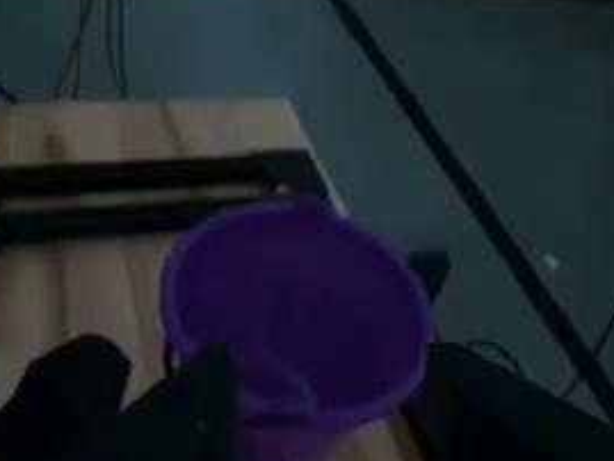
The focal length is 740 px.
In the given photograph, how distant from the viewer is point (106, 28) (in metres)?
2.39

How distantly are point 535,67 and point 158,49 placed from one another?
147.5cm

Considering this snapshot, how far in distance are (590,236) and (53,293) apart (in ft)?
6.45

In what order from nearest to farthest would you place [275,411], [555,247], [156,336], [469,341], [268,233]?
[275,411] → [268,233] → [156,336] → [469,341] → [555,247]

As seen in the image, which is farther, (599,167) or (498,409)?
(599,167)

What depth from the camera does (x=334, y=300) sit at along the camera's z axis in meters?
0.52

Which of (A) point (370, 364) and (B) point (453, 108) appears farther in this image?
(B) point (453, 108)

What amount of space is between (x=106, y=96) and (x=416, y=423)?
1.79 meters

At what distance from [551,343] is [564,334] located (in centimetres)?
6.2

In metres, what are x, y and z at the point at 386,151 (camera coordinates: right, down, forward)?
(0.243, -0.241, 2.308)

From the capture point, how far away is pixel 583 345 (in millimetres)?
1912

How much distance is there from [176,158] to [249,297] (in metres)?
0.22

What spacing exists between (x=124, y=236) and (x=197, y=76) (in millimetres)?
1796

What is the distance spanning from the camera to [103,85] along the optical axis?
7.096 feet

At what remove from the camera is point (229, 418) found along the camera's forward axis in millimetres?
89

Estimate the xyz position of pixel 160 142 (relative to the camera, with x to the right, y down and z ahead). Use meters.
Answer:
(-0.143, -0.085, 0.719)

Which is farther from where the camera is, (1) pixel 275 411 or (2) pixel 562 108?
(2) pixel 562 108

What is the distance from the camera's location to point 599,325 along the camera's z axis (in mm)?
1971

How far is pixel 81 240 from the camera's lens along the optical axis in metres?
0.61

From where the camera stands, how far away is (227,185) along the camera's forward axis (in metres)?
0.69

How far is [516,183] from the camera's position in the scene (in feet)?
7.72

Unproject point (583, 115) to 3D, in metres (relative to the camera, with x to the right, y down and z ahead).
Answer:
(1.003, -0.418, 2.763)

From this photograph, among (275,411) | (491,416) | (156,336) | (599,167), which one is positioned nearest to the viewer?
(491,416)
